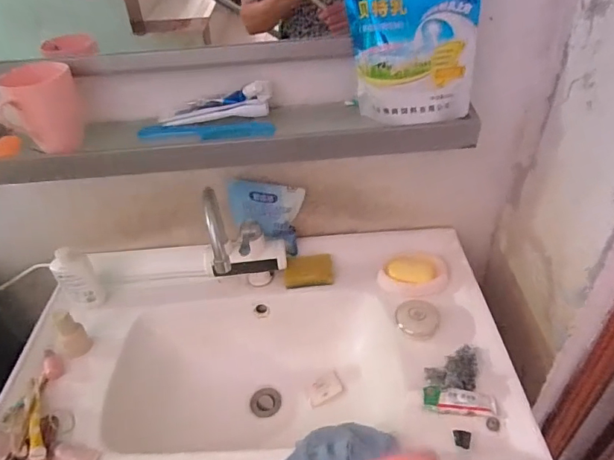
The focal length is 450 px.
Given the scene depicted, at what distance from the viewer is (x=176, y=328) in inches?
34.87

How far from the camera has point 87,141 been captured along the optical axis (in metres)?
0.68

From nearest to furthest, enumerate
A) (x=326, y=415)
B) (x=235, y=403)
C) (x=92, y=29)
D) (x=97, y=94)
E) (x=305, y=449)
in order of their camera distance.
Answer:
1. (x=305, y=449)
2. (x=97, y=94)
3. (x=326, y=415)
4. (x=235, y=403)
5. (x=92, y=29)

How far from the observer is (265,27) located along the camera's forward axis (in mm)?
1349

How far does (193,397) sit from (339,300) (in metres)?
0.35

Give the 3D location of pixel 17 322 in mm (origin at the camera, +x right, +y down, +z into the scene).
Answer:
(-626, 201, 977)

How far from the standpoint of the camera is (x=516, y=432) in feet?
2.02

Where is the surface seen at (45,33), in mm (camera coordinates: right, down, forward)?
(-762, -571, 1315)

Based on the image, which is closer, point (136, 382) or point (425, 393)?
point (425, 393)

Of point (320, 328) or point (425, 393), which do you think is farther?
point (320, 328)

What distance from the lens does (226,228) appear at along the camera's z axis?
32.59 inches

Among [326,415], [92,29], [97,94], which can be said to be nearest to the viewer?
[97,94]

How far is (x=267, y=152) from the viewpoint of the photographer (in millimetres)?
769

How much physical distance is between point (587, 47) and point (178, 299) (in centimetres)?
78.2

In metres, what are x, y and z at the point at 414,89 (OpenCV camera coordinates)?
(0.148, -0.193, 0.623)

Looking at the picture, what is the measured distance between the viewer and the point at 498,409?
65.2cm

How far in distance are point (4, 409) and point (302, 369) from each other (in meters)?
0.48

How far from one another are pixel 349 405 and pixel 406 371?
0.14 metres

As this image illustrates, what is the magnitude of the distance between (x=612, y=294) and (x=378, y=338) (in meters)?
0.35

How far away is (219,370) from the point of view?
92.9 centimetres

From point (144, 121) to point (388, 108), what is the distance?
1.228 ft

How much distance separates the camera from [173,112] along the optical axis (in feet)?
2.34

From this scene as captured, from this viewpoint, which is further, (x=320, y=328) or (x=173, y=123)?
(x=320, y=328)
